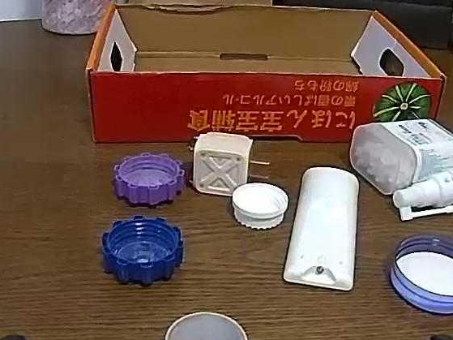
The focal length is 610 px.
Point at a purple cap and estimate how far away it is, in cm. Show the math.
Pixel: (150, 178)
Edges: (112, 179), (185, 179)
Size in pixels = 185 - 112 = 73 px
Actual size ~ 5.6 cm
Distance = focal length * actual size / size in pixels = 610 * 5.6 / 73 = 46.8 cm
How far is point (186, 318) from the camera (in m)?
0.33
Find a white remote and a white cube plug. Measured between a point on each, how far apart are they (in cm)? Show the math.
White remote: pixel (322, 234), depth ~ 41.9 cm
White cube plug: pixel (223, 161), depth ~ 46.6 cm
Offset across the image ~ 8.8 cm
Depth offset = 46.6 - 41.9 = 4.7 cm
Distance = sqrt(offset across the image**2 + depth offset**2) = sqrt(8.8**2 + 4.7**2) = 10.0 cm
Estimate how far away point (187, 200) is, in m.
0.47
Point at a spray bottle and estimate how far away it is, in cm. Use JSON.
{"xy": [446, 186], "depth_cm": 46.7}
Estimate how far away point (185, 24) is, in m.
0.72
